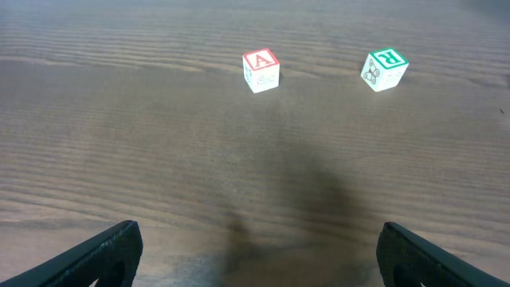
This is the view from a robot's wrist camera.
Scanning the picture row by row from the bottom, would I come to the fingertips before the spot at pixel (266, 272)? no
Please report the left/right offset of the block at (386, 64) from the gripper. 129 millimeters right
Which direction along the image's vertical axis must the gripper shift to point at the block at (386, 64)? up
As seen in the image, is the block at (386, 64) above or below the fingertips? above
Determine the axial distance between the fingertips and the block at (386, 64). around 194 millimeters
